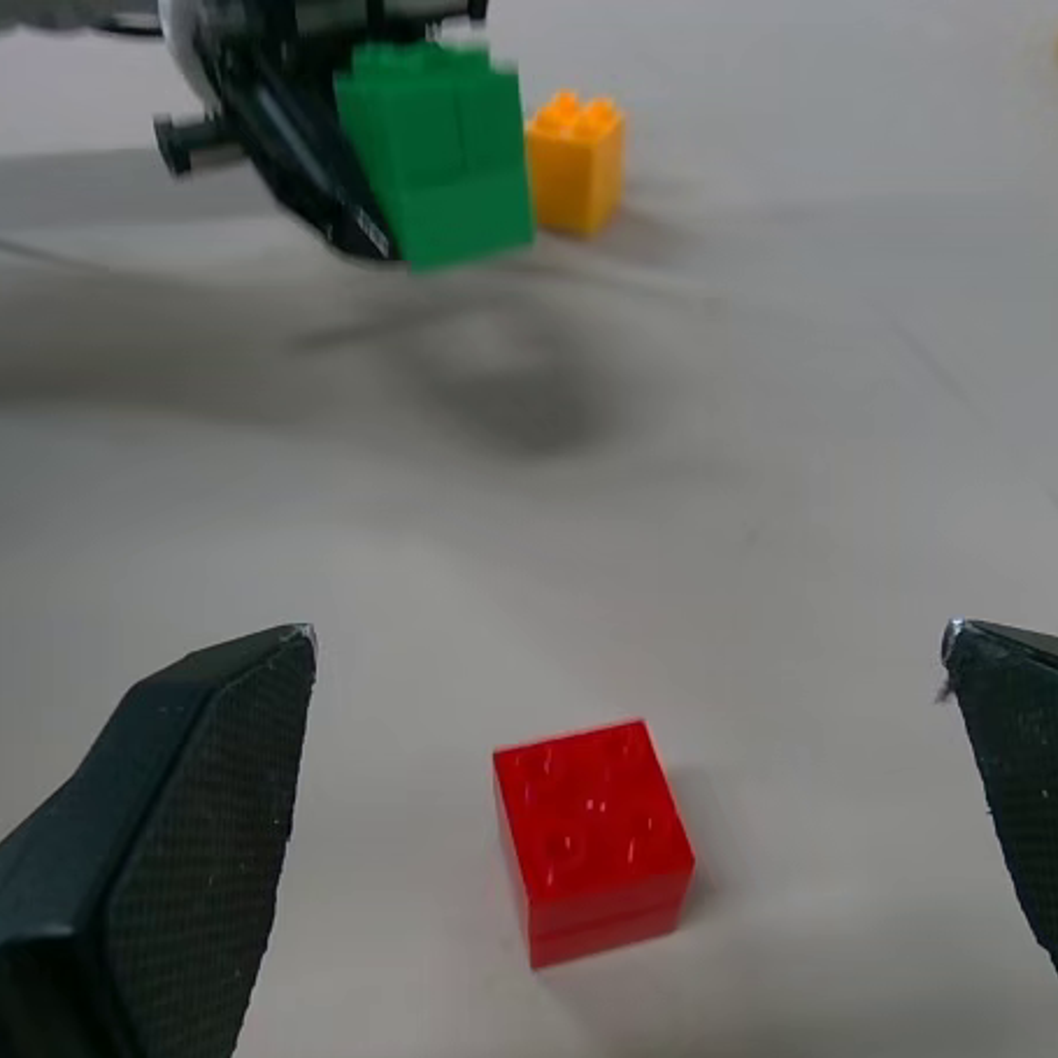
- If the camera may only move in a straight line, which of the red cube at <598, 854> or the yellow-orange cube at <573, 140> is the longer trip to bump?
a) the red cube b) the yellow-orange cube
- b) the yellow-orange cube
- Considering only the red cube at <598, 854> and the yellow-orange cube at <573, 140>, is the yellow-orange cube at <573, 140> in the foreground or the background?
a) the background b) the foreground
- a) the background
